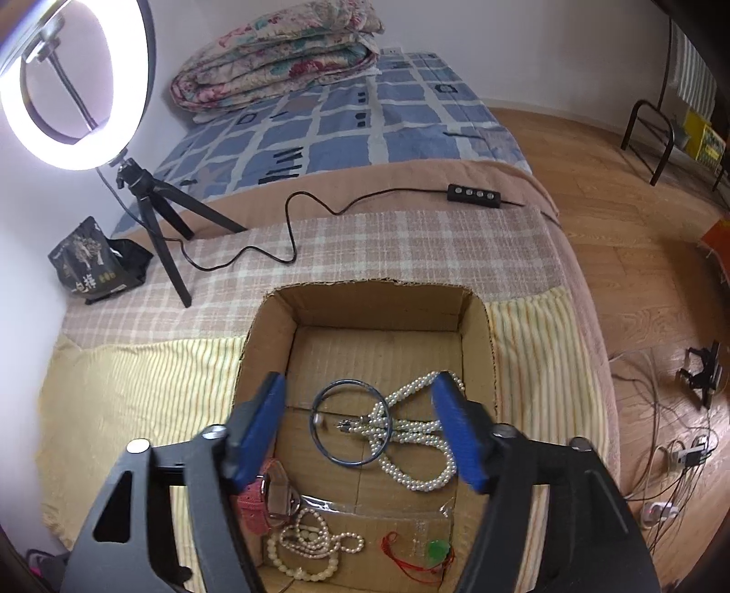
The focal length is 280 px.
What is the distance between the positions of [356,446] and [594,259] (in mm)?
821

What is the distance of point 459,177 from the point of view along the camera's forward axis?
343 millimetres

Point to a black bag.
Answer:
(96, 265)

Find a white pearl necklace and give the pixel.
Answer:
(411, 438)

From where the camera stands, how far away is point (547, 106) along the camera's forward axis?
38.71 inches

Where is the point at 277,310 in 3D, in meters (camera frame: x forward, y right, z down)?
(0.230, -0.069, 0.006)

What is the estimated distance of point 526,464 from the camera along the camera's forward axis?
56 mm

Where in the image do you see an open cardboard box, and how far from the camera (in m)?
(269, 328), 0.222 m

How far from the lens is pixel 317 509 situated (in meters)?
0.181

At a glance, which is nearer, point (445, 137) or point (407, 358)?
point (407, 358)

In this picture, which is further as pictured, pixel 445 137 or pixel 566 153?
pixel 566 153

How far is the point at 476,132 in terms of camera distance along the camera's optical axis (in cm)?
42.9

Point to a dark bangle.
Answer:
(349, 421)

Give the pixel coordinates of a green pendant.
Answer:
(435, 549)

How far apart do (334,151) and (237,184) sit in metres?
0.193

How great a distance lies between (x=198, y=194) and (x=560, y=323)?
0.624 meters

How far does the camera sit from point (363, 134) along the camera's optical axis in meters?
0.474

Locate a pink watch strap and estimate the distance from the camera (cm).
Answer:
[256, 501], 14.2 cm

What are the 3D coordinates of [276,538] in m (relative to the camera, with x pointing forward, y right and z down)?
(0.167, -0.070, 0.198)

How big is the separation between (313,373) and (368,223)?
184 mm

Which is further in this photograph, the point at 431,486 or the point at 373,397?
the point at 373,397

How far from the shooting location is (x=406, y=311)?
0.731 ft

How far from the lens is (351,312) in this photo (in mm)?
234
